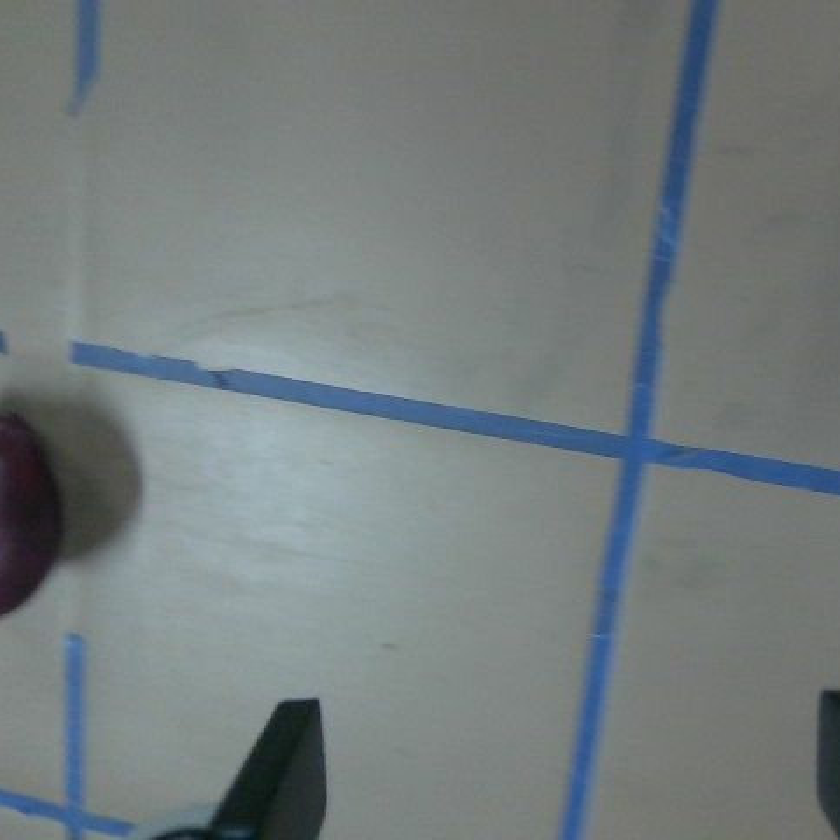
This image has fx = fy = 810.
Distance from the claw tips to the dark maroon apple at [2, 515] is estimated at 29.5 centimeters.
